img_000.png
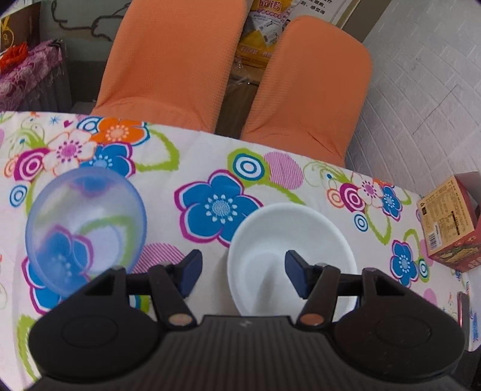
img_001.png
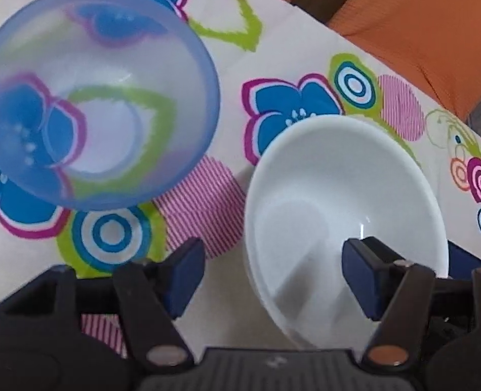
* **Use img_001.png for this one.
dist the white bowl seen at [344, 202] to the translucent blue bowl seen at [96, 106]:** 138 mm.
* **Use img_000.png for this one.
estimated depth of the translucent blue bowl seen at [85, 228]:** 156 mm.
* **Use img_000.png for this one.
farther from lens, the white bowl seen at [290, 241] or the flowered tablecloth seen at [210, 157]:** The flowered tablecloth.
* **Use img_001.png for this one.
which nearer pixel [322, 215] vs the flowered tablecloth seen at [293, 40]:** Pixel [322, 215].
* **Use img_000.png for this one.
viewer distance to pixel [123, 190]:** 146 mm.
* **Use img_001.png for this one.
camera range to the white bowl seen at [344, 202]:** 198 mm.
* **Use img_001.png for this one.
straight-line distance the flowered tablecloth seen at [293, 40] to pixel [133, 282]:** 204 mm.
